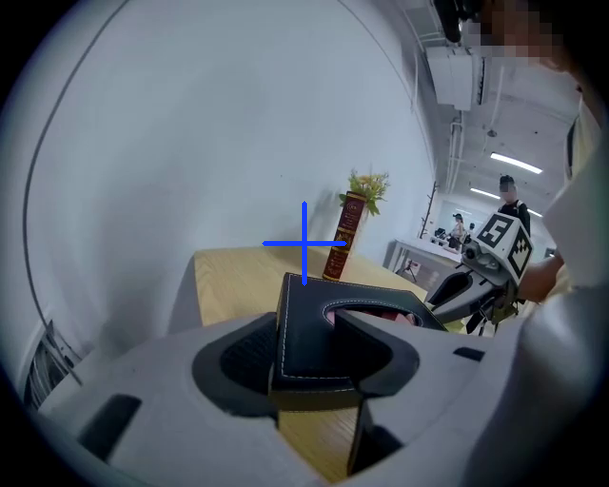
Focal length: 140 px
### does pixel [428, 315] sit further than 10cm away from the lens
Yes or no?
Yes

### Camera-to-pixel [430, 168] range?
Approximately 175.1cm.

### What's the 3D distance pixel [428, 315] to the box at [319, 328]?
It's about 15.4cm.

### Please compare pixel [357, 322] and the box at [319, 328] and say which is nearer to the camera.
Looks like pixel [357, 322].

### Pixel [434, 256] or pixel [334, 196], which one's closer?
Pixel [334, 196] is nearer the lens.

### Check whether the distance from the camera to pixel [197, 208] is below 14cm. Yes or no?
No

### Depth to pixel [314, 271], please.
The camera is 39.1cm from pixel [314, 271].

